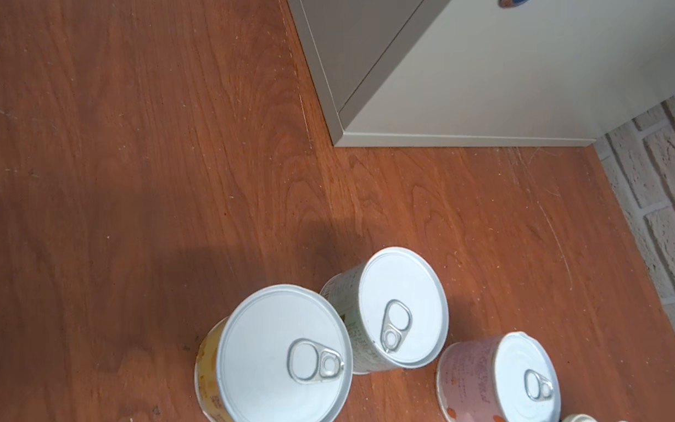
1. i need the depth for the spot at pixel (319, 106)
35.9 centimeters.
2. Depth of the spot at pixel (242, 191) from the viewer?
28.5 centimeters.
3. From the camera, how far is the spot at pixel (281, 248)?
28.2 centimeters.
4. Quick one: the spot at pixel (34, 379) or the spot at pixel (20, 62), which is farther out from the camera?
The spot at pixel (20, 62).
5. Which one is deeper in the image, the spot at pixel (408, 239) or the spot at pixel (40, 123)?
The spot at pixel (408, 239).
6. In the actual world, the spot at pixel (20, 62) is how far from the spot at pixel (242, 191)?
15.1 centimeters.
7. what is distance between the spot at pixel (34, 379) and the spot at pixel (319, 106)
27.8 centimeters.
